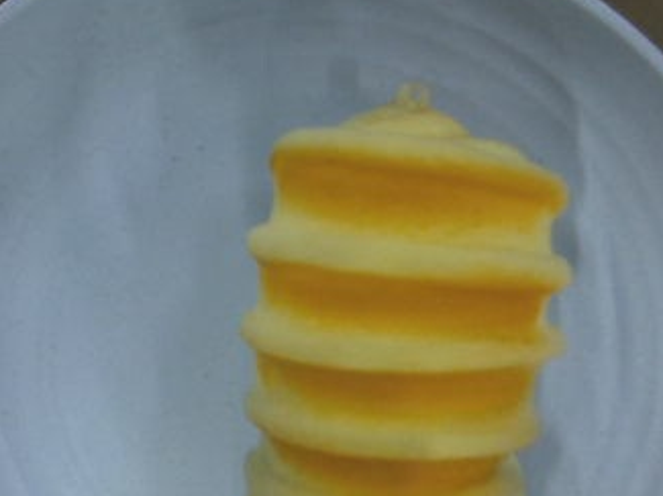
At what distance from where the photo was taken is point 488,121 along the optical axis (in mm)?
206

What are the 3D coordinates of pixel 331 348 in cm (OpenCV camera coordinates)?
(0.0, 1.8, 16.7)

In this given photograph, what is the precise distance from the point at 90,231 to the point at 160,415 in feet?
0.152

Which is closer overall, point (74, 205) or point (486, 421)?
point (486, 421)

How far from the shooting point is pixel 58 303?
21.4 cm

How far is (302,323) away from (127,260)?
0.197 feet

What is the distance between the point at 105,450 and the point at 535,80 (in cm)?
13.0

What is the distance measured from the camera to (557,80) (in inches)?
7.77

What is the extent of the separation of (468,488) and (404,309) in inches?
1.43

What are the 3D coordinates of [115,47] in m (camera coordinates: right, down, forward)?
(-0.045, -0.042, 0.194)

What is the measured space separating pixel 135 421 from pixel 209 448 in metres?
0.018

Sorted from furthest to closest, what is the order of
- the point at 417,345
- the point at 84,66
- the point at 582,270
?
the point at 582,270, the point at 84,66, the point at 417,345

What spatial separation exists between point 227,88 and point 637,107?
0.085 metres

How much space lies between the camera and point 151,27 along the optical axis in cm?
19.4

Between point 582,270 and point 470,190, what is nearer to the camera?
point 470,190

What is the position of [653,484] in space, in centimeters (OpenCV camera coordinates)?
(7.3, 5.4, 21.9)

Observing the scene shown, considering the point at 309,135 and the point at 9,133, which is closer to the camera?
the point at 309,135

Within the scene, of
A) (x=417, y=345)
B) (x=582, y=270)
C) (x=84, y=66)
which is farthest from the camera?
(x=582, y=270)

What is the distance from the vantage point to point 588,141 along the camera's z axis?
20.3 cm

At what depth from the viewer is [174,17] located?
0.634 ft

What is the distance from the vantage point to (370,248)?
16.7 cm

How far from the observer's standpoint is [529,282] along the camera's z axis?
0.172 meters

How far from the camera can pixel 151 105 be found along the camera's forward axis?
20.4cm
